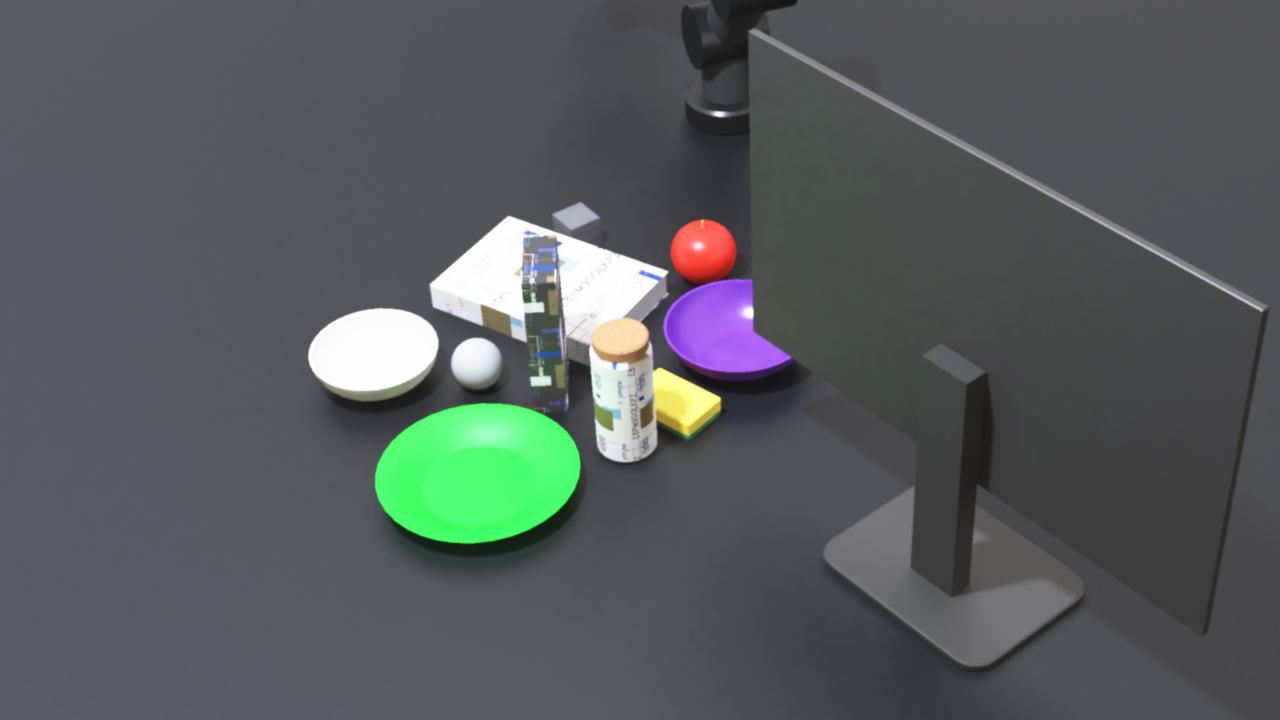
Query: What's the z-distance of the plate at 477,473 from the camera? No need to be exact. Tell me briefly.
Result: Approximately 2.1 m.
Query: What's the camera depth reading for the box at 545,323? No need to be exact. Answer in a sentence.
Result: It's about 2.1 m away.
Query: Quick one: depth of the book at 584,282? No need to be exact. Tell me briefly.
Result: 2.3 m.
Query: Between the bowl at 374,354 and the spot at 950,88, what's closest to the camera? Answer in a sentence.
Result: The bowl at 374,354 is nearer the lens.
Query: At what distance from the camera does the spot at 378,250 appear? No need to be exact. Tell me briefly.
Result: Around 2.5 m.
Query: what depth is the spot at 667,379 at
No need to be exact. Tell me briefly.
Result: About 2.2 m.
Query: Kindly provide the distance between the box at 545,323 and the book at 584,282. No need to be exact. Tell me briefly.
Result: Just about 0.2 m.
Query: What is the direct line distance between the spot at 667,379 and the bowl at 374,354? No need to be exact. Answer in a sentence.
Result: That's roughly 0.3 m.
